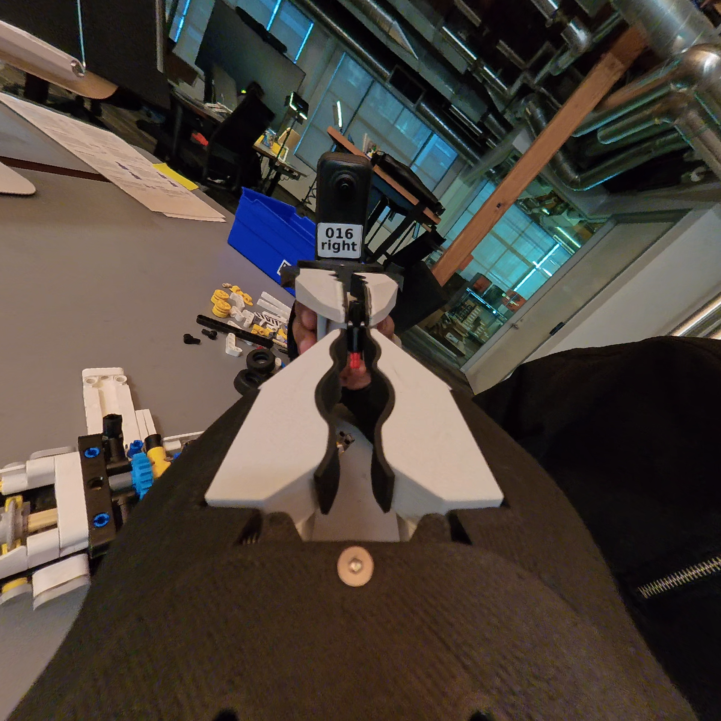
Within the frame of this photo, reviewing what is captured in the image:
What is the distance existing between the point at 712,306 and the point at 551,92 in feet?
8.687

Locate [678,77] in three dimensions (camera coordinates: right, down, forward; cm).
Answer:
(182.3, -162.1, 173.3)

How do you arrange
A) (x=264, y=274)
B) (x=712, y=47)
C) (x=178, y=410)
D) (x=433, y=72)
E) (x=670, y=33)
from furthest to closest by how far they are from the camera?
(x=433, y=72) > (x=670, y=33) > (x=712, y=47) > (x=264, y=274) > (x=178, y=410)

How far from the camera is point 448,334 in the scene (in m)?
4.973

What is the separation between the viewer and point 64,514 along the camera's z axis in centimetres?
11.6

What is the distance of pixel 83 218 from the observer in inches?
14.04

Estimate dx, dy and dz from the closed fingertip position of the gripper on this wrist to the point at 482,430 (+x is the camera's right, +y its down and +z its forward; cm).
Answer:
(3.3, 3.3, -7.2)

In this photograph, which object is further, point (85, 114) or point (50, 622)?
point (85, 114)

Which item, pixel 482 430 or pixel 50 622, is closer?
pixel 482 430

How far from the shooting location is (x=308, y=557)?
0.168 ft

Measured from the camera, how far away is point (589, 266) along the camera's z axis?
332.1cm

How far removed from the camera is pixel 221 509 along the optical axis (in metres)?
0.063

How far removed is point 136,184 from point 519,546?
0.706 metres

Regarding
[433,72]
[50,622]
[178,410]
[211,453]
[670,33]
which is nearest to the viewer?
[211,453]

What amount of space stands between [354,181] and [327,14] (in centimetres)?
692.3

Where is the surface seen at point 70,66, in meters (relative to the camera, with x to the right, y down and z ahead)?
(-0.257, -0.261, 0.268)

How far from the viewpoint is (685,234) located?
2414mm

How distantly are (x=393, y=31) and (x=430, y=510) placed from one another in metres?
5.942

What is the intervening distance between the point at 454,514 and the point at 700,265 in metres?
3.705

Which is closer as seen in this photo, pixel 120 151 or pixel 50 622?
pixel 50 622

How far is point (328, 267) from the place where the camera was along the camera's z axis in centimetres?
23.8

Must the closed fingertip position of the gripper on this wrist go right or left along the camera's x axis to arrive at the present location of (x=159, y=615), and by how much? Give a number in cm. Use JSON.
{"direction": "left", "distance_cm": 3.0}

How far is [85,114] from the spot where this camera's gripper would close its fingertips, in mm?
3302

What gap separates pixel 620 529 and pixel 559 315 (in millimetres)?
3702

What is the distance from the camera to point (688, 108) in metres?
1.860

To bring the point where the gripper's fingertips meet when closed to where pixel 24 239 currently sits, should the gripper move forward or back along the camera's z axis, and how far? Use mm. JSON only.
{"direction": "forward", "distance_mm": 126}

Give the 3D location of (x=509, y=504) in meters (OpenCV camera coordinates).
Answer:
(0.031, 0.030, 0.064)
